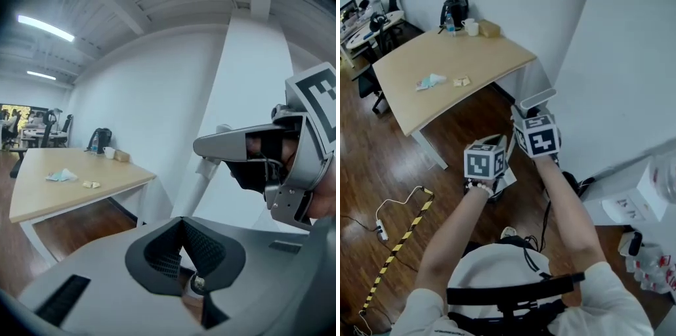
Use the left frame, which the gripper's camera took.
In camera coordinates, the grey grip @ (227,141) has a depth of 3.6 inches.
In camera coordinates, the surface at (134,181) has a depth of 29.2 inches.
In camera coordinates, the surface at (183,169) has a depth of 33.4 inches.
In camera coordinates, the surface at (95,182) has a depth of 20.9 inches.
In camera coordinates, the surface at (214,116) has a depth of 19.1 inches.
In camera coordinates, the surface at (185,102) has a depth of 30.3 inches.
